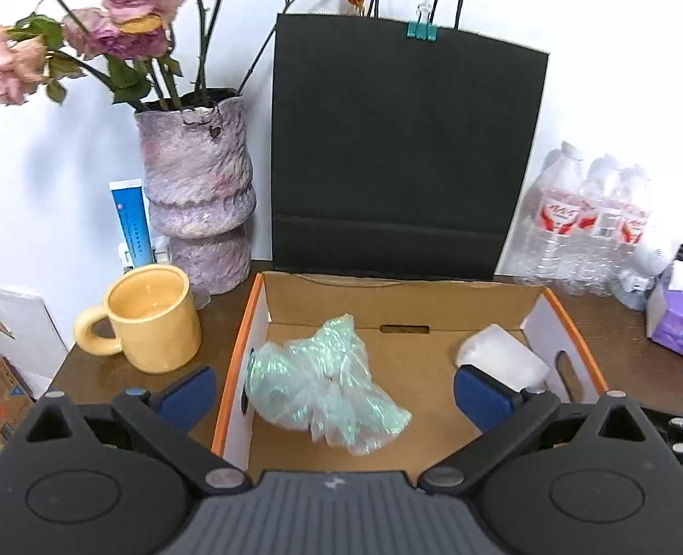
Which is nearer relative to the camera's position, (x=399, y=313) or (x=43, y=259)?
(x=399, y=313)

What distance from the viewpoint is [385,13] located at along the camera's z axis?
1.143ft

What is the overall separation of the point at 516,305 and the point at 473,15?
0.35 metres

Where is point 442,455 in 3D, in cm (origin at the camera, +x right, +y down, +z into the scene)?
(9.2, 16.2, 30.4)

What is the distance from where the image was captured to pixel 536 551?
38 millimetres

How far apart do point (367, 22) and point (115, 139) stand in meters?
0.40

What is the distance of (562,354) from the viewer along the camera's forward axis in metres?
0.35

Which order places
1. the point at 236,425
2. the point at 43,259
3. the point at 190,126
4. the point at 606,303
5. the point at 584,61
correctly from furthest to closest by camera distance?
1. the point at 43,259
2. the point at 606,303
3. the point at 584,61
4. the point at 190,126
5. the point at 236,425

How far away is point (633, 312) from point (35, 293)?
3.906 ft

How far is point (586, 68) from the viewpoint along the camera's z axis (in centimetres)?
35.8

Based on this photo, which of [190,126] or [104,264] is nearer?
[190,126]

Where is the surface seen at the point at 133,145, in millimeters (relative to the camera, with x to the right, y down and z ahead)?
(-299, -190, 456)

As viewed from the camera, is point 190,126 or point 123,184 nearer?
point 190,126

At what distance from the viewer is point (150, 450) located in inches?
2.69

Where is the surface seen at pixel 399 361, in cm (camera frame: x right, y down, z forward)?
(6.2, 9.0, 39.2)

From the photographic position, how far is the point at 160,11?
201mm

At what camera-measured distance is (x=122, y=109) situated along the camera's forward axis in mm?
423

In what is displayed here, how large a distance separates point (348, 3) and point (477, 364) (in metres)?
0.41

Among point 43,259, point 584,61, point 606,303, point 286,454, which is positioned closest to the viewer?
point 286,454

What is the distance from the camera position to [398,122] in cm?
32.0

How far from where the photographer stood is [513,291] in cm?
40.1

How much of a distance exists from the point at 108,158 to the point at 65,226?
0.605 feet

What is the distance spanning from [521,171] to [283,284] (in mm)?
273
